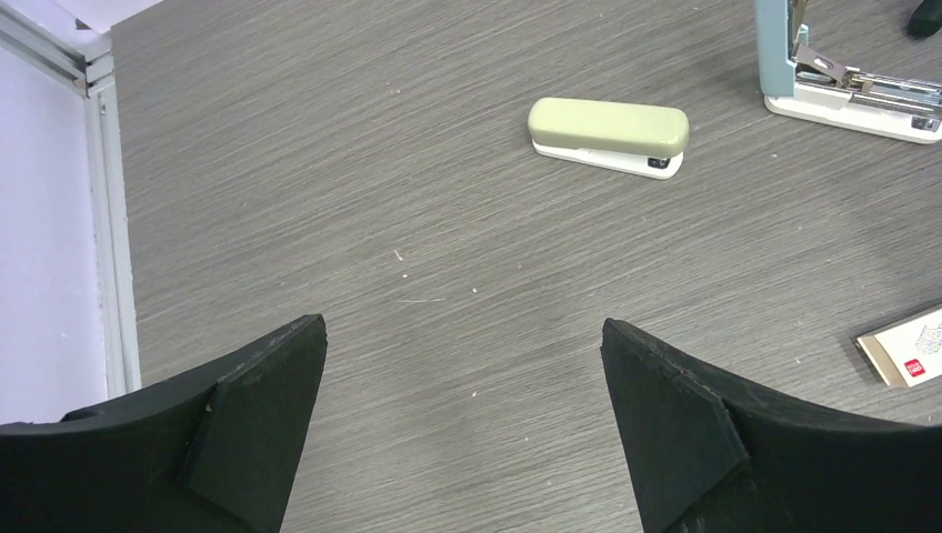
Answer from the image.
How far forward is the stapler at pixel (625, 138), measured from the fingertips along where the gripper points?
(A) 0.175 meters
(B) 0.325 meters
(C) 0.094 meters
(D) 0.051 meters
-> (A)
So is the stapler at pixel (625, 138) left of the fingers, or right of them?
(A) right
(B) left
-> (A)
